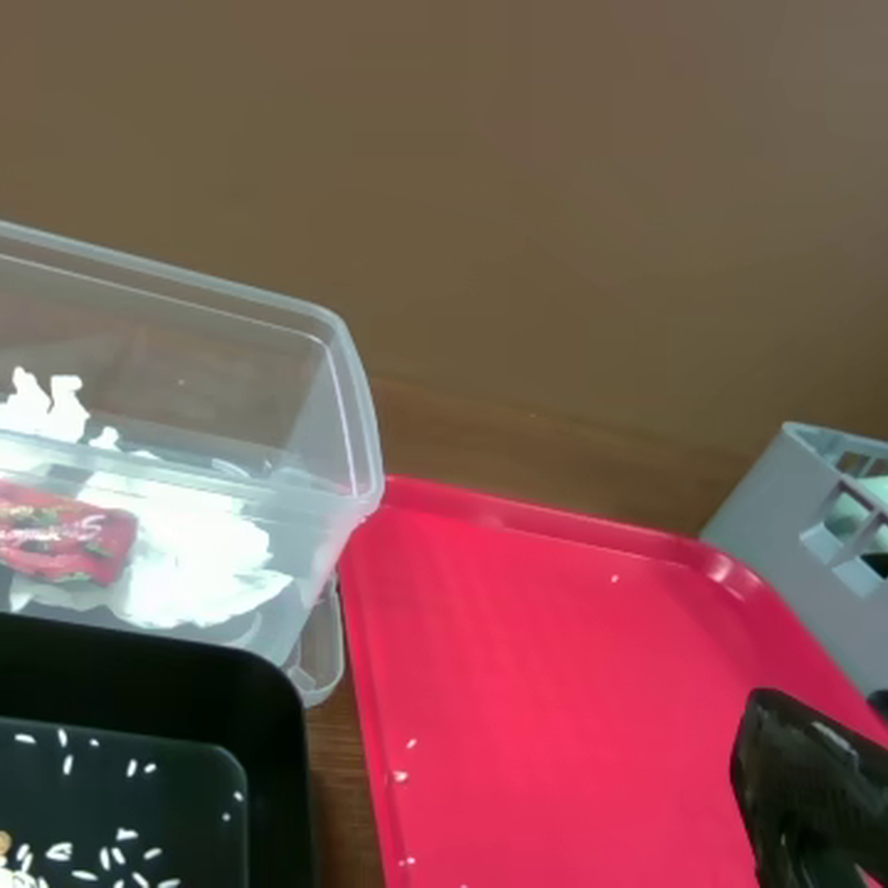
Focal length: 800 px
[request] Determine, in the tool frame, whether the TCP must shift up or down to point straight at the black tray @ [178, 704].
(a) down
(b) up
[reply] (a)
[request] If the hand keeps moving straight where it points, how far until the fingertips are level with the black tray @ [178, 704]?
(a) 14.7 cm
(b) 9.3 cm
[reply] (a)
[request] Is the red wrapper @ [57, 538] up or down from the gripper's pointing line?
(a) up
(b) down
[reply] (b)
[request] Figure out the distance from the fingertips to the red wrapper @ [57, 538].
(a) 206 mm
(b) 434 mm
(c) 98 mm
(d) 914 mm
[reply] (a)
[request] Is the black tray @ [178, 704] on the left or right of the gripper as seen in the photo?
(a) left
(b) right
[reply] (a)
